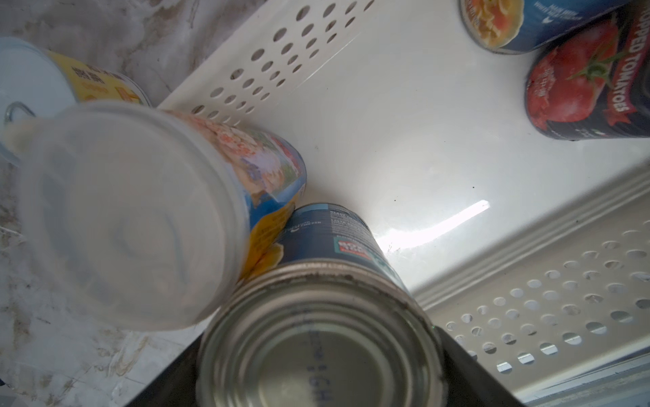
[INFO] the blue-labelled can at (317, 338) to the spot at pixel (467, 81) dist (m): 0.199
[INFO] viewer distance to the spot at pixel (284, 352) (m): 0.071
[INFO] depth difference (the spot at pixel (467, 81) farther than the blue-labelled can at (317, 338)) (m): 0.103
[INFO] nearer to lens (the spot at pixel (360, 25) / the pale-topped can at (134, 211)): pale-topped can at (134, 211)
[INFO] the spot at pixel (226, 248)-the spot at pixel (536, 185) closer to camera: spot at pixel (226, 248)
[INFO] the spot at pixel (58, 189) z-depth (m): 0.063
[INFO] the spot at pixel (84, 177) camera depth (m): 0.061
